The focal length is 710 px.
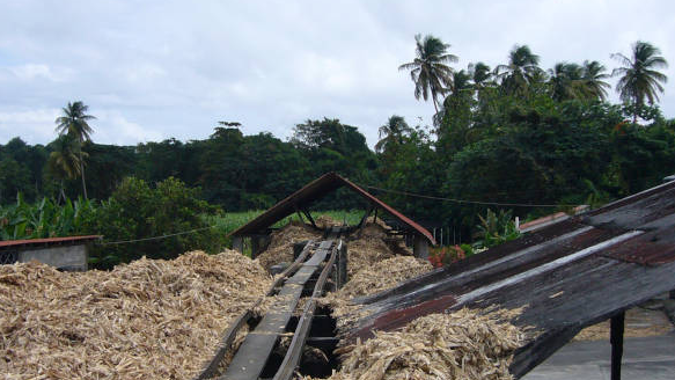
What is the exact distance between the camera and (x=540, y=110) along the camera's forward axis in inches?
1242

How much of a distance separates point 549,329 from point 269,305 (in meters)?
4.70

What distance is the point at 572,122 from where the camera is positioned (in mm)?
31244

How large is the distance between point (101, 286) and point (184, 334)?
1.19 metres

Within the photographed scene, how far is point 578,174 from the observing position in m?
30.3

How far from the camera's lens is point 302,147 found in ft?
204

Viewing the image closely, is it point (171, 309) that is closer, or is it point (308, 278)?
point (171, 309)

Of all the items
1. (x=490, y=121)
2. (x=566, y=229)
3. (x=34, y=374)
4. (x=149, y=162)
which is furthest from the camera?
(x=149, y=162)

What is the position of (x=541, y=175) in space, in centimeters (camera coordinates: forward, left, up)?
(2987, -855, 57)

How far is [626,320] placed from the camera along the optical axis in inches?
687

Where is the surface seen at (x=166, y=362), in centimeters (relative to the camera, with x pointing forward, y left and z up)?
(498, 123, -123)

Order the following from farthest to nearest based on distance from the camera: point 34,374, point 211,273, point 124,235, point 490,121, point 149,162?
point 149,162 → point 490,121 → point 124,235 → point 211,273 → point 34,374

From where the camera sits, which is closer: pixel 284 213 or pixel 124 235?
pixel 284 213

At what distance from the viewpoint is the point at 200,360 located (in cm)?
519

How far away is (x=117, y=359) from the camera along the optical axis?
15.6 feet

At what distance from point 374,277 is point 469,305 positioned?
208 inches

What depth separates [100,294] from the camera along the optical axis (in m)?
6.23

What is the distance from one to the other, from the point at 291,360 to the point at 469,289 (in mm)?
1397

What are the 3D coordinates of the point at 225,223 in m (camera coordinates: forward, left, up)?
(35.86, 5.72, -1.71)

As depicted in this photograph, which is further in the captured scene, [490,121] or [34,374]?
[490,121]

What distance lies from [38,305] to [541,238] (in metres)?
4.49

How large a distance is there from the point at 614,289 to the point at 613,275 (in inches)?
11.8

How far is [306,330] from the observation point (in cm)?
620
